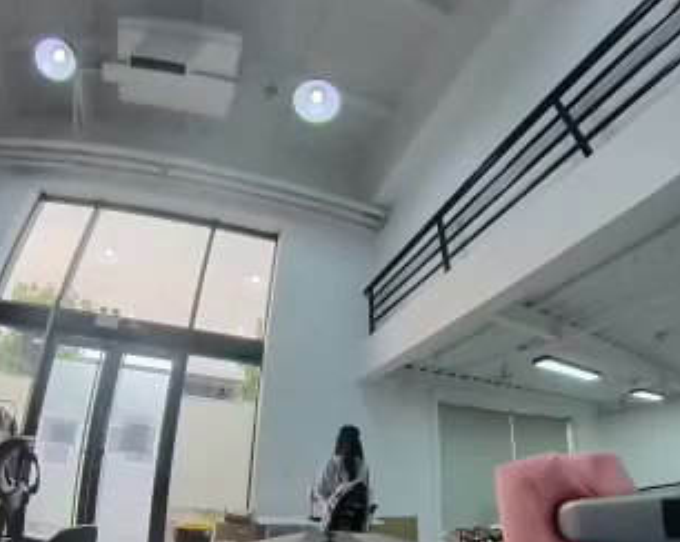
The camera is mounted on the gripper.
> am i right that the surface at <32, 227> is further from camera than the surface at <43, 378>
yep
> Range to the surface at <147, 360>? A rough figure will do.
3.5 m
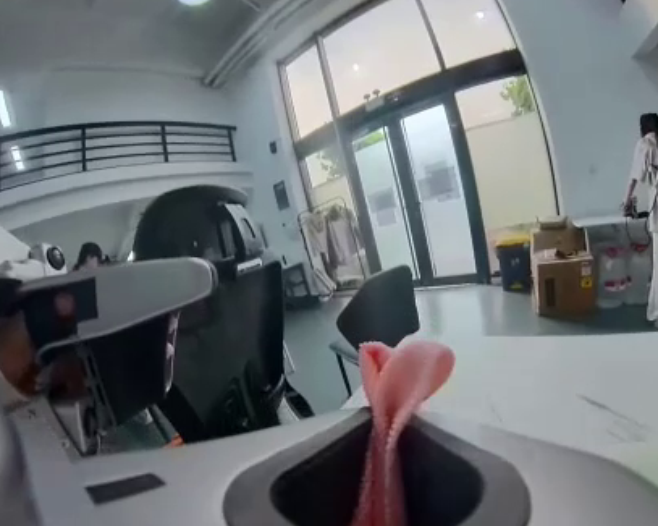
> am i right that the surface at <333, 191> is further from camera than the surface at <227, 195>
yep
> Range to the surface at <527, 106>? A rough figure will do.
1.9 m
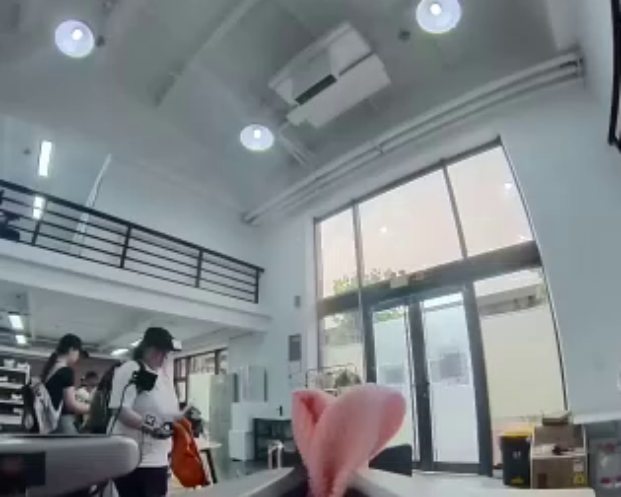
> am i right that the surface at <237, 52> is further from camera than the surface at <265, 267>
nope
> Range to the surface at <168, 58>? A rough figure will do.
4.6 m
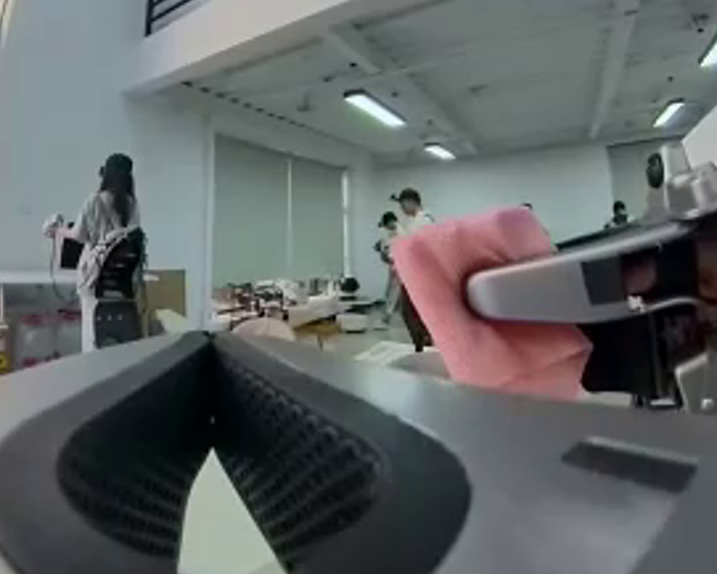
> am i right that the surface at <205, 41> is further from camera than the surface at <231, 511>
yep
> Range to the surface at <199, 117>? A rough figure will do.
3.8 m
